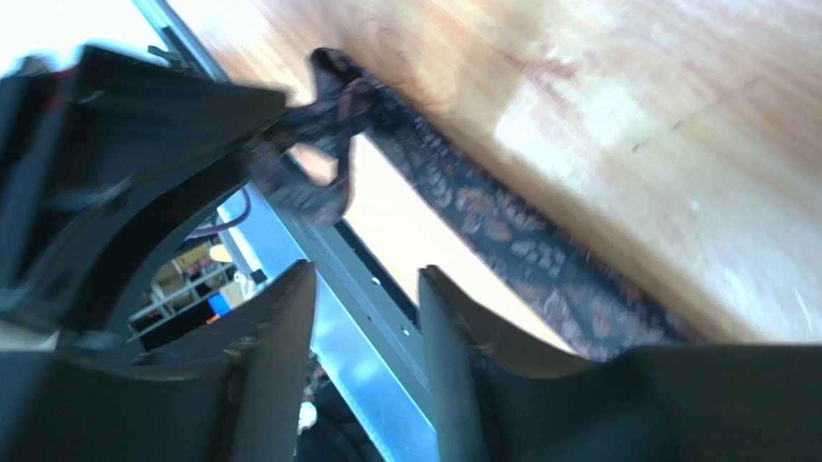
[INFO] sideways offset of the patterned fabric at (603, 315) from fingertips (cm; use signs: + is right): +8
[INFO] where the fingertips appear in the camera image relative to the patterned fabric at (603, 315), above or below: above
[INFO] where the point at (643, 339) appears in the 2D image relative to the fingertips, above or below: below
